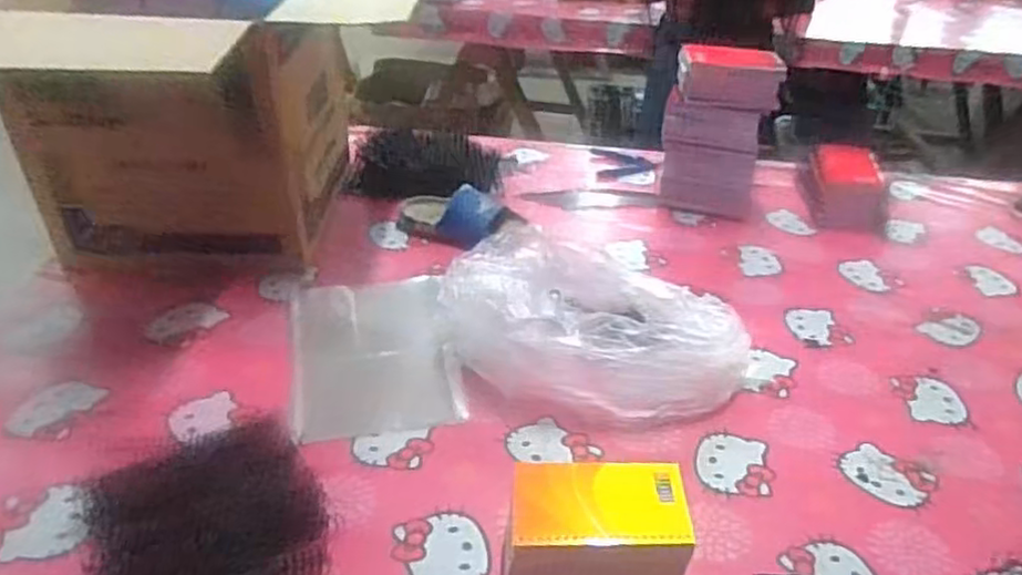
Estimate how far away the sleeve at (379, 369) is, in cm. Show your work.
Endpoints: (291, 365), (459, 365)
Actual size ≈ 18.0 cm
Size in pixels = 459 − 291 = 168 px
Focal length ≈ 760 px
Distance from the camera = focal length × actual size / size in pixels = 760 × 18.0 / 168 = 81.4 cm
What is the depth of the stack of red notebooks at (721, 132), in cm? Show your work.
Endpoints: (737, 48), (696, 214)
Actual size ≈ 25.0 cm
Size in pixels = √((737 − 696)² + (214 − 48)²) = 171 px
Distance from the camera = focal length × actual size / size in pixels = 760 × 25.0 / 171 = 111.1 cm
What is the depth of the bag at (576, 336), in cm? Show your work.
Endpoints: (441, 285), (745, 381)
Actual size ≈ 33.0 cm
Size in pixels = √((745 − 441)² + (381 − 285)²) = 319 px
Distance from the camera = focal length × actual size / size in pixels = 760 × 33.0 / 319 = 78.6 cm
